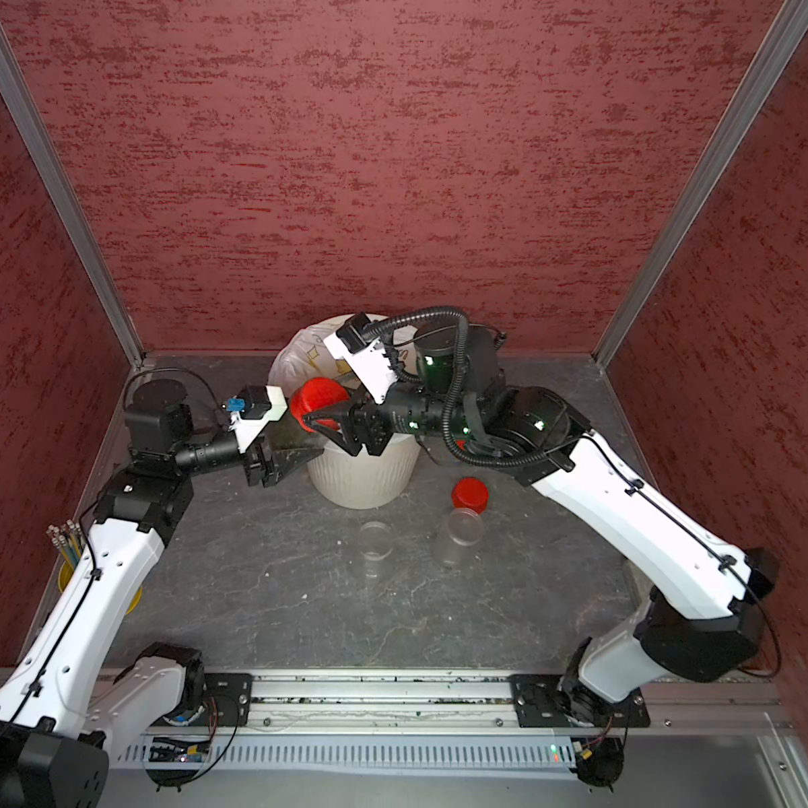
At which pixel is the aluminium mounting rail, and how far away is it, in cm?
(285, 701), 76.7 cm
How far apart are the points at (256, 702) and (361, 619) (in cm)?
20.6
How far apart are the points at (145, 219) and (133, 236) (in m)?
0.054
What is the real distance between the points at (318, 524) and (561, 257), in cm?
76.1
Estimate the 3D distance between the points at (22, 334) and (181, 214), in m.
0.370
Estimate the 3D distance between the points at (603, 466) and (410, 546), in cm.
55.0
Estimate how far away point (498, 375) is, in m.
0.463
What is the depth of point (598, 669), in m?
0.612
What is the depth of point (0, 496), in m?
0.784
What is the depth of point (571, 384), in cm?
118.2
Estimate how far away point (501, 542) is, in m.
0.932
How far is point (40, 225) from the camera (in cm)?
88.9
